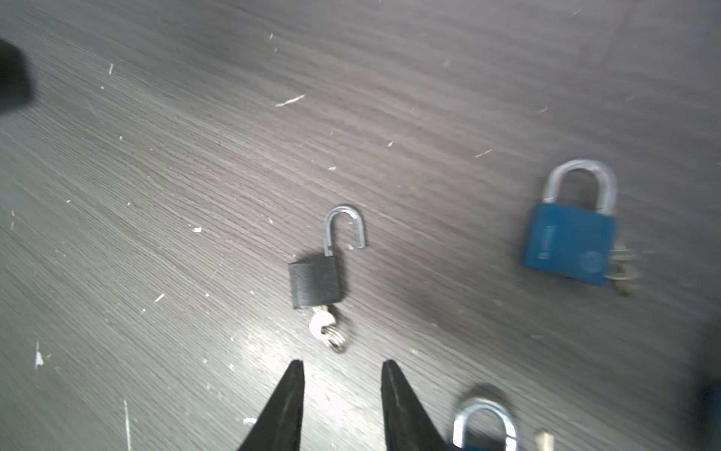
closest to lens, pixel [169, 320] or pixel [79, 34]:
Pixel [169, 320]
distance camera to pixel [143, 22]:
9.2 inches
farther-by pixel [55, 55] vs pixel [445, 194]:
3.6 inches
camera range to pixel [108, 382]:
7.8 inches
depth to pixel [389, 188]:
6.6 inches
